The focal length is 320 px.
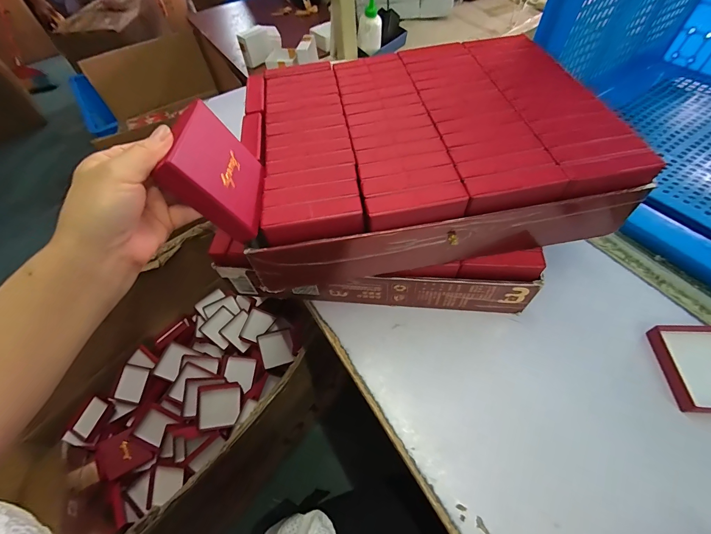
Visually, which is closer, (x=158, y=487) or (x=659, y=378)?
(x=659, y=378)

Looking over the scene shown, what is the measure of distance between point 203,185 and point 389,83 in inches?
10.69

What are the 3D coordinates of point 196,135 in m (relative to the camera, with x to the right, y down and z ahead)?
(-0.128, -0.106, 0.260)

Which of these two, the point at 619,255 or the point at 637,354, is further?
the point at 619,255

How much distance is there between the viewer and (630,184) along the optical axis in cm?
30.2

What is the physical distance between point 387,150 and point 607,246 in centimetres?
37.5

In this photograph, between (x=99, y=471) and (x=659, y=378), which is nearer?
(x=659, y=378)

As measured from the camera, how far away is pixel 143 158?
0.725 feet

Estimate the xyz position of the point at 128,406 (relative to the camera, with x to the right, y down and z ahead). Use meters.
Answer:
(-0.628, 0.387, 0.895)

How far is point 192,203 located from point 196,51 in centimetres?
127.7

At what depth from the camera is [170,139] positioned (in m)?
0.239

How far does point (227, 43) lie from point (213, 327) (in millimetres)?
1057

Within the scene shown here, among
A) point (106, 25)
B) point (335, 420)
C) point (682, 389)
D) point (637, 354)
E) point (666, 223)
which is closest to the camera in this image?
point (682, 389)

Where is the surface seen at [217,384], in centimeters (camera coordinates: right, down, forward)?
(-34.3, 29.1, 80.3)

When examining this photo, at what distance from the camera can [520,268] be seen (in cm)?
35.8

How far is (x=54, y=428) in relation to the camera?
0.853 meters

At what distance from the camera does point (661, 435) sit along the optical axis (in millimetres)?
339

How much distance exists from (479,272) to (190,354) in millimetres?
777

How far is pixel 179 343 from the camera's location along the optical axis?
0.910 meters

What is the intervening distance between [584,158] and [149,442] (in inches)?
39.77

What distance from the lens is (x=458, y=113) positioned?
35.7cm

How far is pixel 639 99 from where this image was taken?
2.094 ft

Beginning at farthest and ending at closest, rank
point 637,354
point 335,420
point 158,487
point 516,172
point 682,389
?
point 335,420
point 158,487
point 637,354
point 682,389
point 516,172
